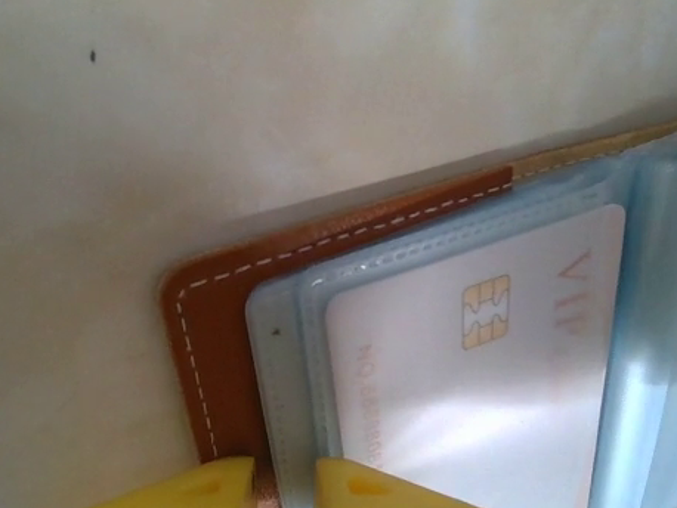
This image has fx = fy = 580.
pixel <547, 473>–the pale pinkish plastic card at <467, 402> distance (millimetres)	33
more distant of pixel <76, 244> / pixel <547, 36>	pixel <547, 36>
direct distance pixel <311, 334>–the reddish-brown leather card holder at <213, 358> (millimetres)	14
the pale pinkish plastic card at <467, 402> camera depth (millimetres)	99
depth of the reddish-brown leather card holder at <213, 358> (millimetres)	79
which farther pixel <176, 8> vs pixel <299, 436>	pixel <299, 436>
depth to pixel <667, 173> (millimetres)	99
